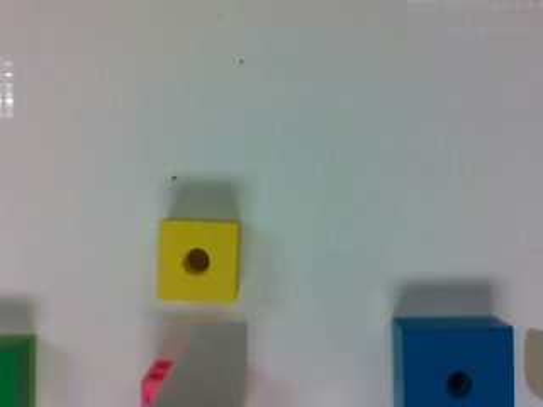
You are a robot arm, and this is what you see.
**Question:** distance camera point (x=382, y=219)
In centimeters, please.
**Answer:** I'd estimate 35 centimeters.

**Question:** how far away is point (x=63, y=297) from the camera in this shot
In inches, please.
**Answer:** That's 14 inches.

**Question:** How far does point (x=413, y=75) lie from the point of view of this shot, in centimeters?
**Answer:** Roughly 34 centimeters.

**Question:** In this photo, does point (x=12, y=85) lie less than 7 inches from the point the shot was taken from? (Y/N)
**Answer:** N

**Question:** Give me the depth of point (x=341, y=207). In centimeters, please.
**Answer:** Point (x=341, y=207) sits about 35 centimeters away.

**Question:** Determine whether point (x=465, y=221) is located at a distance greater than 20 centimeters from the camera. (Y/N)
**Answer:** Y

